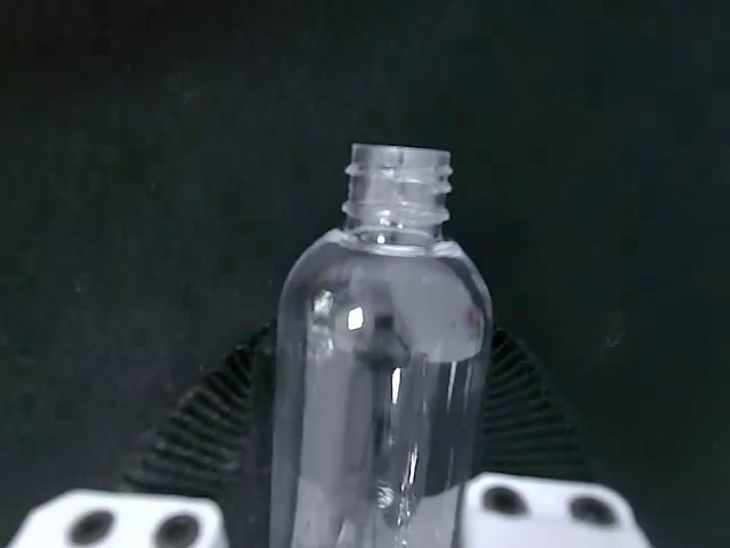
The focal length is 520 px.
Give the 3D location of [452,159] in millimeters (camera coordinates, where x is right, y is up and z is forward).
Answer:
(26, 30, 145)

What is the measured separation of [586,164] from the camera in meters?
0.149

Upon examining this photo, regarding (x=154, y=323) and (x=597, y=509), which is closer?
(x=597, y=509)

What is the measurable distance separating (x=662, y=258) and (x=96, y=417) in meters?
0.169

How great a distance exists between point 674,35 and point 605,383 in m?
0.102

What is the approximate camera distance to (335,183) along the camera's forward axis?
143 mm

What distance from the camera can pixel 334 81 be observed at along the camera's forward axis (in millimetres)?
140

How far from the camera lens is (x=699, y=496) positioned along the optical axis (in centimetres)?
16.4

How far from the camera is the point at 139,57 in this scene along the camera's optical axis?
0.135 metres

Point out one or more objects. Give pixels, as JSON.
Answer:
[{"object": "uncapped bottle", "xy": [382, 394]}]

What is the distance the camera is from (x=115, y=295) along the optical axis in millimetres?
142

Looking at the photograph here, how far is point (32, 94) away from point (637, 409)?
0.192m

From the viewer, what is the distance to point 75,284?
0.141 m

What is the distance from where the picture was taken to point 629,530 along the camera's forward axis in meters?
0.074

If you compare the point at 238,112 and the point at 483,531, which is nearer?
the point at 483,531

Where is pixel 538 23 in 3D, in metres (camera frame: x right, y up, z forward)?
(0.050, 0.067, 0.143)

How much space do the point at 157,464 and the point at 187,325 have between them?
0.062 m
